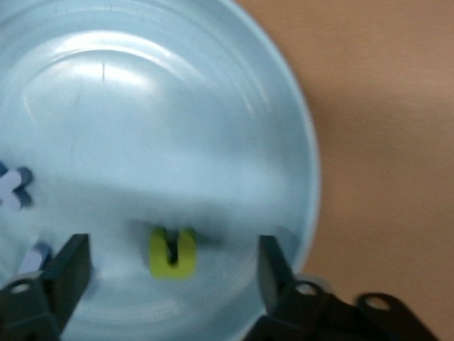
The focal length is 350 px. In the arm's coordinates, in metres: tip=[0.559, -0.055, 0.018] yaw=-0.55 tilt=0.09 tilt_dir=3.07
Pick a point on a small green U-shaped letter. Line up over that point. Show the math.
Small green U-shaped letter: at (162, 268)
Where the gripper would land: (175, 252)
Offset right in the picture ≈ -0.005 m
Offset up in the picture ≈ -0.007 m
Picture right, in the arm's axes = (cos(yaw), sin(yaw)) = (cos(-0.55), sin(-0.55)) = (0.853, -0.523)
Picture up, in the arm's axes = (-sin(yaw), cos(yaw)) = (0.523, 0.853)
Move = offset right × picture right + offset up × picture up = -0.005 × (0.853, -0.523) + (-0.007) × (0.523, 0.853) = (-0.008, -0.003) m
New position = tip + move = (0.559, -0.055) + (-0.008, -0.003) = (0.551, -0.058) m
Length of the move = √((-0.008)² + (-0.003)²) = 0.009 m
Lined up already (within 0.02 m)? 0.009 < 0.02, so yes
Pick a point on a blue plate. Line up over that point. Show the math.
Blue plate: at (96, 68)
Where the gripper would land: (175, 252)
Offset right in the picture ≈ -0.037 m
Offset up in the picture ≈ 0.090 m
Picture right, in the arm's axes = (cos(yaw), sin(yaw)) = (cos(-0.55), sin(-0.55)) = (0.853, -0.523)
Picture up, in the arm's axes = (-sin(yaw), cos(yaw)) = (0.523, 0.853)
Move = offset right × picture right + offset up × picture up = -0.037 × (0.853, -0.523) + 0.090 × (0.523, 0.853) = (0.016, 0.096) m
New position = tip + move = (0.559, -0.055) + (0.016, 0.096) = (0.575, 0.041) m
Length of the move = √(0.016² + 0.096²) = 0.097 m
Lined up already (within 0.02 m)? 0.097 ≥ 0.02, so no
